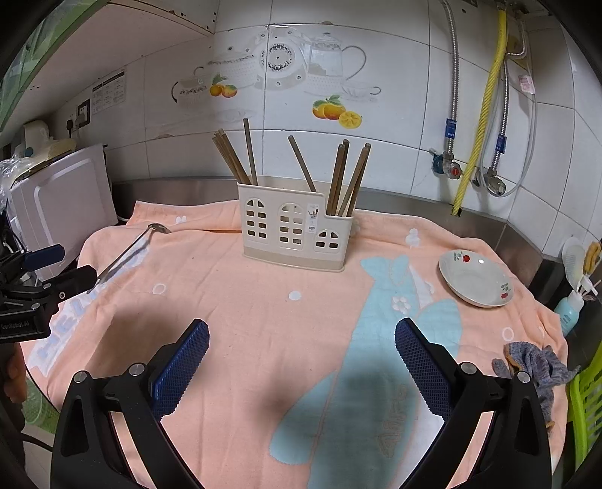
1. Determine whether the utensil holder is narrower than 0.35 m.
Yes.
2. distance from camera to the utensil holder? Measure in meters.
0.376 m.
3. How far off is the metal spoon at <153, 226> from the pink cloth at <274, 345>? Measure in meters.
0.376 m.
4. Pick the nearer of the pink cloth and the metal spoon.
The pink cloth.
